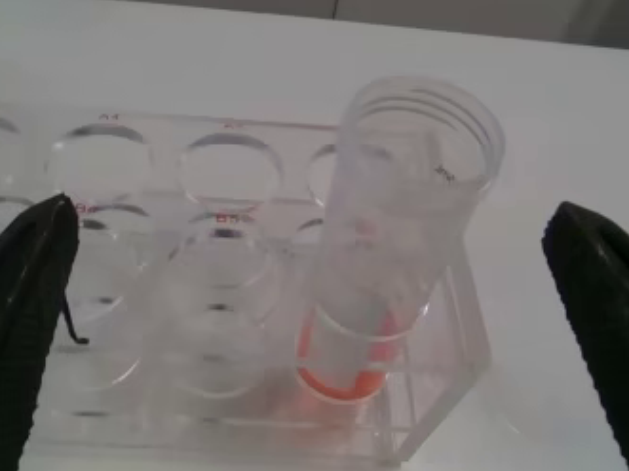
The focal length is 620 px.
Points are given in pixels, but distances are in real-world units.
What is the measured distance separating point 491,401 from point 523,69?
201mm

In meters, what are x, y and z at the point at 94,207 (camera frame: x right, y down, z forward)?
(-0.060, -0.007, 0.161)

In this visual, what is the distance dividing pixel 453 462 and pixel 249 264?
3.85 inches

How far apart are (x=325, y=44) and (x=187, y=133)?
17.3 centimetres

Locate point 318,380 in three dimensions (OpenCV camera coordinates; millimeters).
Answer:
(1, 41, 175)

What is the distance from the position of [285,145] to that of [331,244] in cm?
5.2

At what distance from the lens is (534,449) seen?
8.22 inches

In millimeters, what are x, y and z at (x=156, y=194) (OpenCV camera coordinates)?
(-44, -11, 167)

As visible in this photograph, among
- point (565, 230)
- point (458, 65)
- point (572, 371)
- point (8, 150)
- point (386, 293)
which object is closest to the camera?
point (565, 230)

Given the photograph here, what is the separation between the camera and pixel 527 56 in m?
0.352

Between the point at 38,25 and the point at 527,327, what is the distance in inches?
10.64

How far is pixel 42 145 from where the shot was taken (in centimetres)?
16.9

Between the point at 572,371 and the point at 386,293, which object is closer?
the point at 386,293

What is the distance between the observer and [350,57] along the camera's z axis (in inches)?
12.88

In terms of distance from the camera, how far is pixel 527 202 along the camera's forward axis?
0.921ft

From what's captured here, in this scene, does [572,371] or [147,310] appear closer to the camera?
[147,310]

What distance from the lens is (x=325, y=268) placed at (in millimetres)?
147

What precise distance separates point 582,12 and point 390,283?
0.850 m

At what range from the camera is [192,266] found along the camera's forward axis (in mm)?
158

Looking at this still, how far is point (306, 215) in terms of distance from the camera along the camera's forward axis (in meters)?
0.171

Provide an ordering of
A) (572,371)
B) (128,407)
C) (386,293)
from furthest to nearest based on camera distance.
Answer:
(572,371) > (128,407) > (386,293)

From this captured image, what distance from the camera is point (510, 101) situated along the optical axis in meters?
0.324

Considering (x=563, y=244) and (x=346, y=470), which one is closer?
(x=563, y=244)
